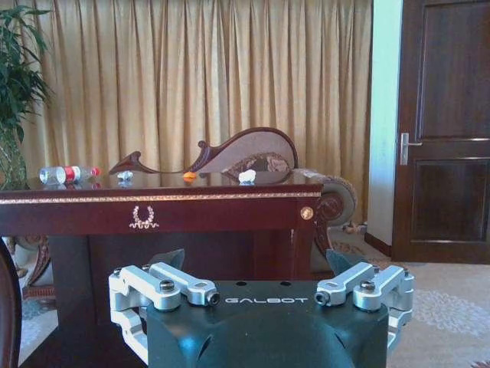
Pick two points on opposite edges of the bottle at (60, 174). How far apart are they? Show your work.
True size ≈ 21.7 cm
Opposite edges: (39, 176), (99, 171)
Size in pixels = √((99 - 39)² + (176 - 171)²) = 60 px
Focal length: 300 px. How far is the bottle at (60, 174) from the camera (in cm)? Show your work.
Depth = focal length · true size / size in pixels = 300 · 21.7 / 60 = 108.5 cm
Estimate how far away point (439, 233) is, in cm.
229.7
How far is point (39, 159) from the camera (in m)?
2.990
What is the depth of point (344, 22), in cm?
303.6
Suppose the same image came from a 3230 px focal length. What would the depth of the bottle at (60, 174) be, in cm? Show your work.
Depth = focal length · true size / size in pixels = 3230 · 21.7 / 60 = 1168.2 cm
